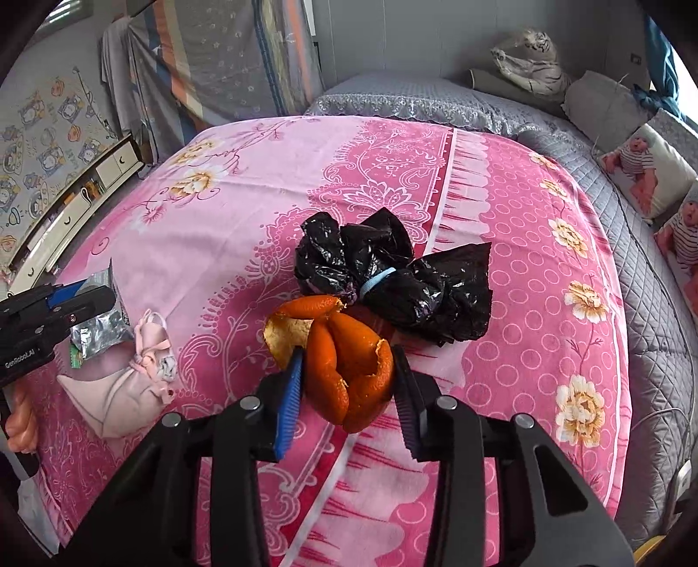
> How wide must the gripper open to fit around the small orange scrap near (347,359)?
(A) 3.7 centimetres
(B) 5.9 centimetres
A
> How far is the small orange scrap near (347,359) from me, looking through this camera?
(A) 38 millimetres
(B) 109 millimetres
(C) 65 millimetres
B
